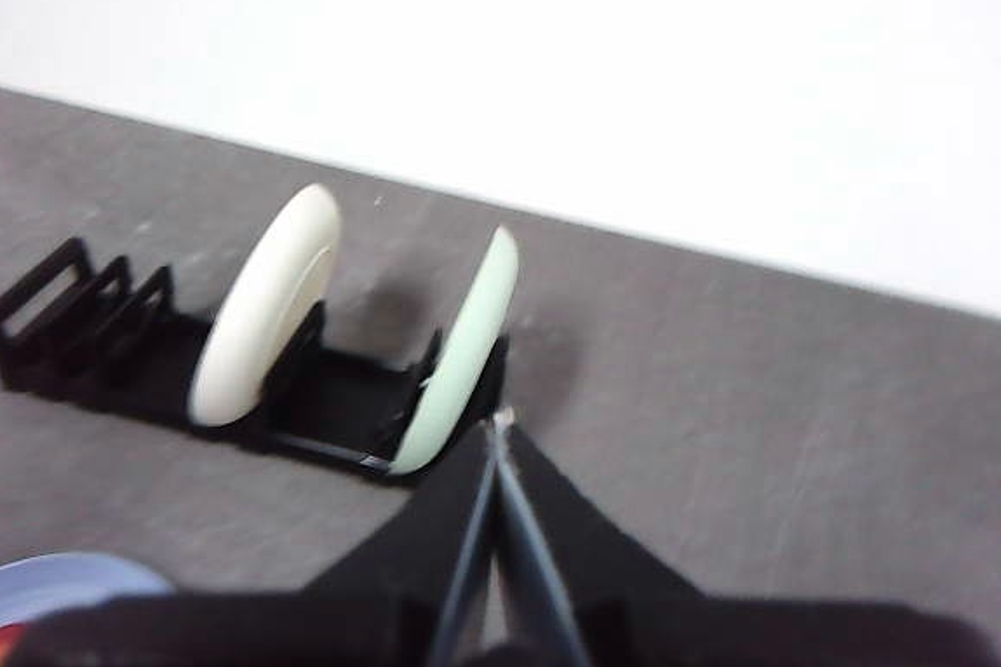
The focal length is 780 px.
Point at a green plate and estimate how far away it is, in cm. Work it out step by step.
Location: (460, 349)
Endpoints: (411, 470), (514, 242)
Span in pixels = √((514 - 411)² + (470 - 242)²) = 250 px
Physical span ≈ 17.3 cm
Depth = focal length · physical span / span in pixels = 780 · 17.3 / 250 = 54.0 cm
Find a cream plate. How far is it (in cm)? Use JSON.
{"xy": [268, 302], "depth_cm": 51.8}
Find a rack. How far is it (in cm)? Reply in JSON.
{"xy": [138, 338], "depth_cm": 66.8}
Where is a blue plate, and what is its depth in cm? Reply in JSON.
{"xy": [33, 591], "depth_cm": 51.6}
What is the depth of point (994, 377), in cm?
76.7
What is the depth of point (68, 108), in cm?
98.9
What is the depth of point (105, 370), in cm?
62.5
